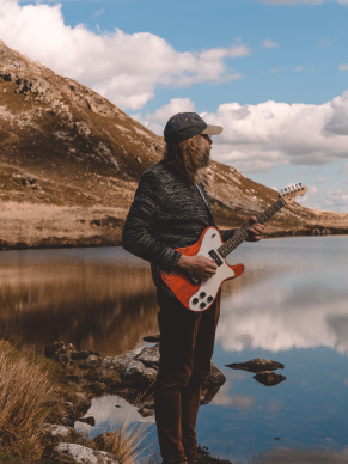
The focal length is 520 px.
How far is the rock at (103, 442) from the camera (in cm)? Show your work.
Endpoints: (92, 441), (114, 441)
Real span ≈ 28.4 cm
Apparent span = 114 − 92 = 22 px
Distance from the camera = focal length × real span ÷ apparent span = 520 × 28.4 ÷ 22 = 671.3 cm
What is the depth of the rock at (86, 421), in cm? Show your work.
Endpoints: (78, 419), (94, 425)
Real span ≈ 30.7 cm
Apparent span = √((94 − 78)² + (425 − 419)²) = 17 px
Distance from the camera = focal length × real span ÷ apparent span = 520 × 30.7 ÷ 17 = 939.1 cm
